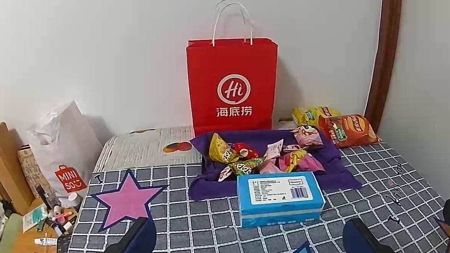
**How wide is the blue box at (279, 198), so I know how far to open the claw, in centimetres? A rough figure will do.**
around 10 cm

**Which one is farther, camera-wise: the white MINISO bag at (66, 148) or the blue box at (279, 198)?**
the white MINISO bag

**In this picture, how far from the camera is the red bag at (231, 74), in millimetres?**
around 551 mm

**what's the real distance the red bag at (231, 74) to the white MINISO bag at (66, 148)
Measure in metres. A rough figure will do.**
around 0.50 m

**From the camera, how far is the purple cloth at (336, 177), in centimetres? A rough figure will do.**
around 50 cm

